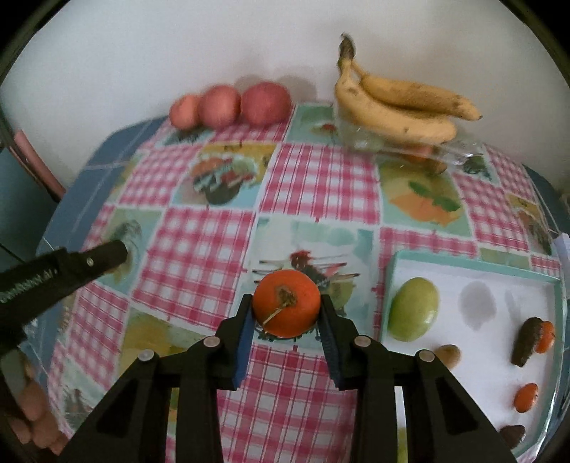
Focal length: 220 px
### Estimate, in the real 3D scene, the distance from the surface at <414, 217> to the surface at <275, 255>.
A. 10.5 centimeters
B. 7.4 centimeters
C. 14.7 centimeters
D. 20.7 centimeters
C. 14.7 centimeters

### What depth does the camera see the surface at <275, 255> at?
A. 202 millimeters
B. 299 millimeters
A. 202 millimeters

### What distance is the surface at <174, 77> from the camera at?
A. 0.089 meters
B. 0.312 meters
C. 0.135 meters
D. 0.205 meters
B. 0.312 meters

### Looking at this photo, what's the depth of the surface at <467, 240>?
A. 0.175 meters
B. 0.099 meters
A. 0.175 meters

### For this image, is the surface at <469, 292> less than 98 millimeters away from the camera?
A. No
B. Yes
A. No

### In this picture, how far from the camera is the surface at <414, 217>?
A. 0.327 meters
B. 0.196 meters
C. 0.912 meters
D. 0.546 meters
B. 0.196 meters

